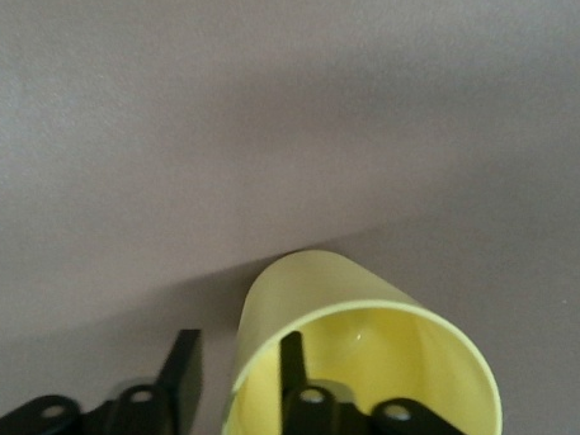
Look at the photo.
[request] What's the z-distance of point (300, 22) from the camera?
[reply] 7.2 inches
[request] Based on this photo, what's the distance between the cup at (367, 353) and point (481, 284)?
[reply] 2.4 inches
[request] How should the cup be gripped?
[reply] Pinch its wall gently near the rim, with one finger inside and one outside, so it doesn't bend or slip.
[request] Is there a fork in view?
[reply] No, there is no fork in view.
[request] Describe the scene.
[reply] A pale yellow cup sits on a plain grey surface with its open end facing the camera. Two black gripper fingers with visible screws come in from the bottom edge, one in front of the cup's opening and the other to the left of the cup.
